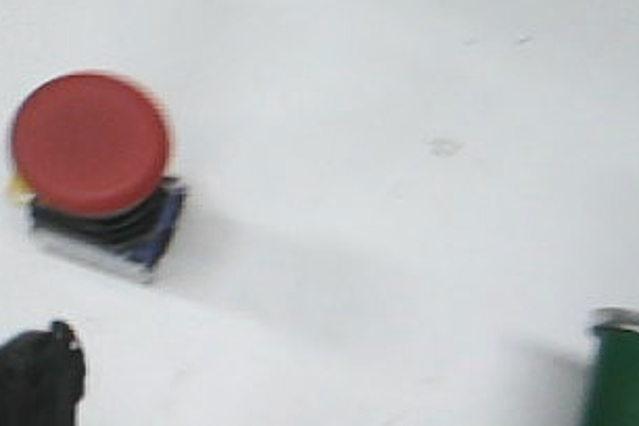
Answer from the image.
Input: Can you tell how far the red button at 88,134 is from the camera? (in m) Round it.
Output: Roughly 0.25 m
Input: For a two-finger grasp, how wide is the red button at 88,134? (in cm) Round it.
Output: Roughly 4 cm
